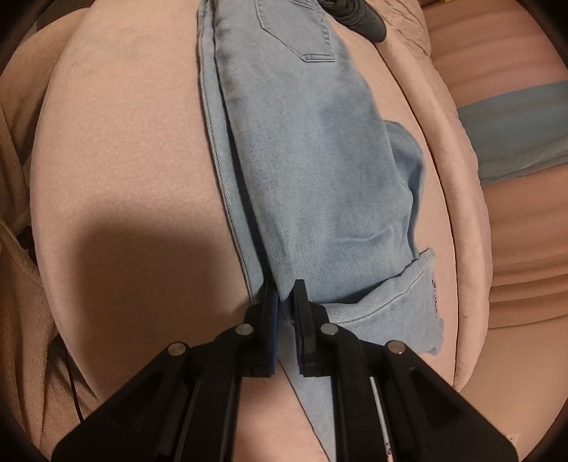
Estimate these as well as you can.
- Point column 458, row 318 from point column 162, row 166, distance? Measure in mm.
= 696
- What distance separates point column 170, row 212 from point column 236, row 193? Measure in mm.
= 37
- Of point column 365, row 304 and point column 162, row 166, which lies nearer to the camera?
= point column 162, row 166
